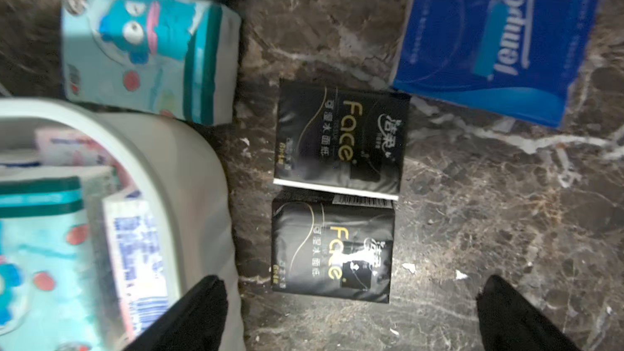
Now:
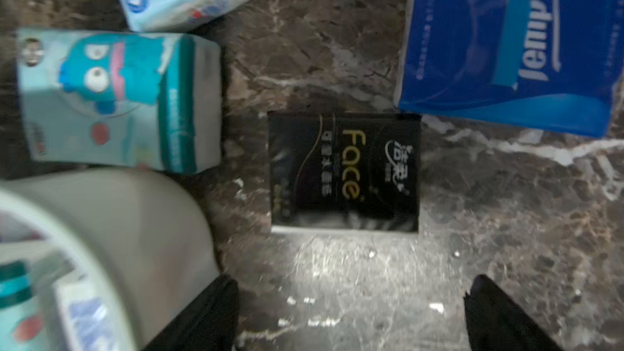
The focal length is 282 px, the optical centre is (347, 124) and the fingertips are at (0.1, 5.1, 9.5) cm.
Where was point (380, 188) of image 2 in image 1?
[370, 153]
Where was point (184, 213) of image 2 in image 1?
[207, 158]
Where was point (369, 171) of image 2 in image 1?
[363, 138]
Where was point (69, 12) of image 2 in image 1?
out of view
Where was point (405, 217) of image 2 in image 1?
[390, 180]
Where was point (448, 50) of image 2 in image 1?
[438, 41]
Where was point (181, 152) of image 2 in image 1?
[201, 105]
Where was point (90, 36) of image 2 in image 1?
out of view
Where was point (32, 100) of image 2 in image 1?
[73, 45]
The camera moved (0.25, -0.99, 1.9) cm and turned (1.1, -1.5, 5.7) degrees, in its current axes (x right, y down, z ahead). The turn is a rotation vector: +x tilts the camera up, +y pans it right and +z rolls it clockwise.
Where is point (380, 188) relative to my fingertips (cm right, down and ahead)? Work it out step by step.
In image 1: (370, 153)
Lens distortion: small
Without the rotation = (370, 153) rotated by (-1.1, 1.5, -5.7) degrees = (381, 156)
Shift in y = 156 - 188 = -32 px
Pixels from centre = 156 - 124 = 32 px
Depth = (focal length * move down - pixels from centre * move ahead) / shift = (282 * (-0.99) - 32 * 1.9) / (-32) = (-279.18 - 60.8) / (-32) = -339.98 / (-32) = 10.6 cm
Right of the camera ~ 1.2 cm
Down from the camera ~ 2.2 cm
Offset = (right, down, depth) - fingertips = (1.2, 2.2, 10.6) - (0.1, 5.1, 9.5) = (1.1, -2.9, 1.1) cm
Between the fingers? no
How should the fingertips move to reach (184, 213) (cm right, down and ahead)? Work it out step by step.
In image 1: (207, 158)
Lens distortion: small, but non-square pixels can throw off triangulation
Depth ~ 13.1 cm
Right of the camera ~ -7.6 cm
Down from the camera ~ 3.8 cm
Offset = (right, down, depth) - fingertips = (-7.6, 3.8, 13.1) - (0.1, 5.1, 9.5) = (-7.7, -1.3, 3.6) cm
Between the fingers? no
